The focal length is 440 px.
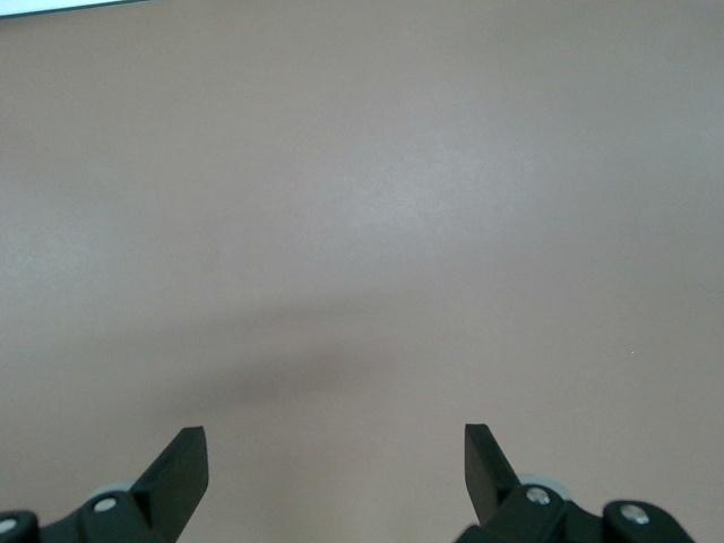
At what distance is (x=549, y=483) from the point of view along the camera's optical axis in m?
0.65

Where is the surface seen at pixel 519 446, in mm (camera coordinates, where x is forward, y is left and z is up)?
(643, -229, -256)

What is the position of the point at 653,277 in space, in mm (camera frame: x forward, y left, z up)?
(629, -418, -6)

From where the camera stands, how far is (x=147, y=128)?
613 millimetres

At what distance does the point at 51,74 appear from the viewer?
60.6cm

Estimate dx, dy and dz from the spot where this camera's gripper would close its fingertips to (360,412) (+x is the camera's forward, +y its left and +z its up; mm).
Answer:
(476, -4, -144)

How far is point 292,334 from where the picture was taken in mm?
633

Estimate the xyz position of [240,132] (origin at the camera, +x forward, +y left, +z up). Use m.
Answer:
(0.613, 0.175, 0.197)

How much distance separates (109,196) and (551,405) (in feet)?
2.32

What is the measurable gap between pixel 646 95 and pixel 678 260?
240 millimetres

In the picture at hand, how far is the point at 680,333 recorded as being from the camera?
25.00 inches

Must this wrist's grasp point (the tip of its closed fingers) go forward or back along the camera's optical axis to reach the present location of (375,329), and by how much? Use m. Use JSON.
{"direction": "forward", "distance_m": 0.468}

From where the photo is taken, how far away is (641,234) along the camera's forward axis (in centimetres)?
62.5

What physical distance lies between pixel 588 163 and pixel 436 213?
0.23 metres

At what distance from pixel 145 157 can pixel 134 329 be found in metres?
0.25

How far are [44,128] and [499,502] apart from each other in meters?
0.74

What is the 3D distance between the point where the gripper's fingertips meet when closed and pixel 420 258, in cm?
47.9

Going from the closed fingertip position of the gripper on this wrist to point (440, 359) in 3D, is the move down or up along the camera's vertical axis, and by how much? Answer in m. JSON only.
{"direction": "down", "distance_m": 0.065}

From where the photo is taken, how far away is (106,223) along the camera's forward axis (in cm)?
62.1

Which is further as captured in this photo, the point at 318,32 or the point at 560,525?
the point at 318,32

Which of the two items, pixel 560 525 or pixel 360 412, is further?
pixel 360 412

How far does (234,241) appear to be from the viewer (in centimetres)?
62.6

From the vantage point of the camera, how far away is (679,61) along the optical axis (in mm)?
609

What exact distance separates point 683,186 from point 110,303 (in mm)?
842

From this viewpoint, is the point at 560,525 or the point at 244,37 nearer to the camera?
the point at 560,525
